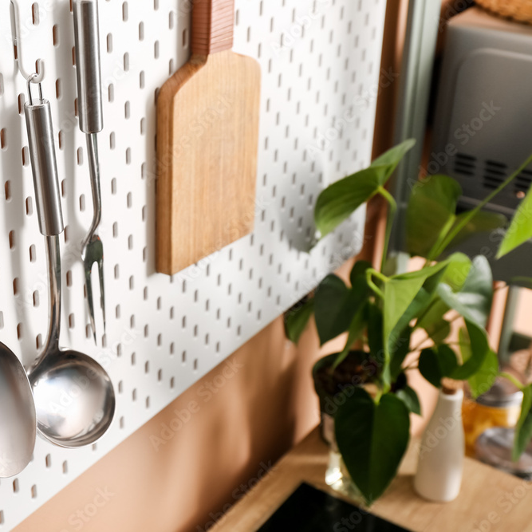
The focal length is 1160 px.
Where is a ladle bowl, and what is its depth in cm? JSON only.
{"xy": [72, 399], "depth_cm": 94.5}
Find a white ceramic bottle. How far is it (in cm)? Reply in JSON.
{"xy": [442, 448], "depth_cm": 126.8}
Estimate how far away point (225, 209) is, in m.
1.077
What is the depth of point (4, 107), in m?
0.858
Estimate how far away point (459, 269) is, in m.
1.165
